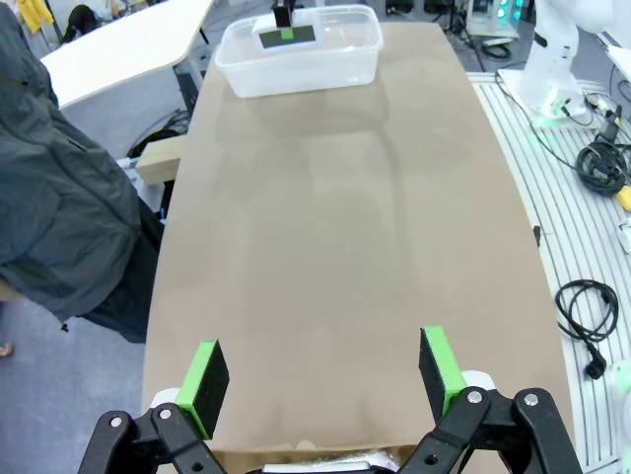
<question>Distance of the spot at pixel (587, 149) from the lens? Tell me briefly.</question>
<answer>69.3 centimetres from the camera.</answer>
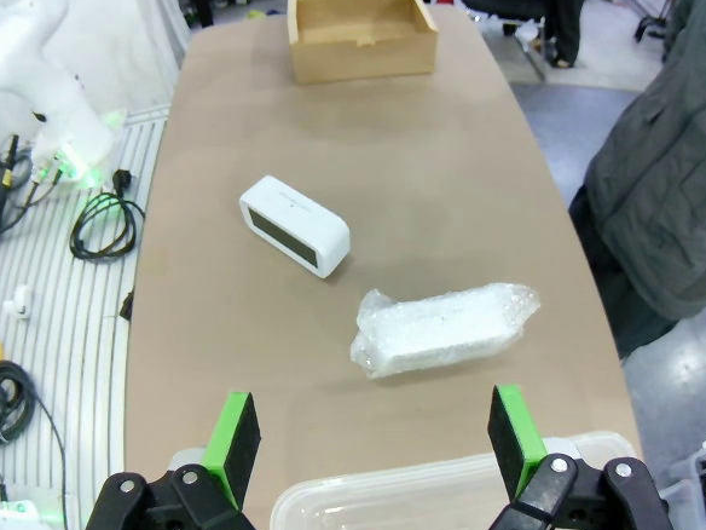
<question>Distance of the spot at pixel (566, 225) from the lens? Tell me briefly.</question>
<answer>56.2 centimetres from the camera.</answer>
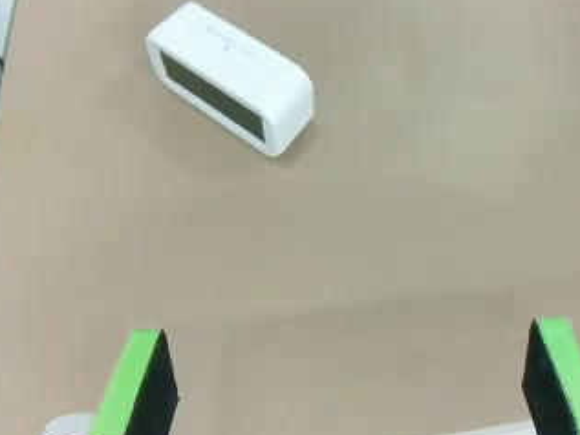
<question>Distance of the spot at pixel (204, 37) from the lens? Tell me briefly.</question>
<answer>49.6 centimetres from the camera.</answer>
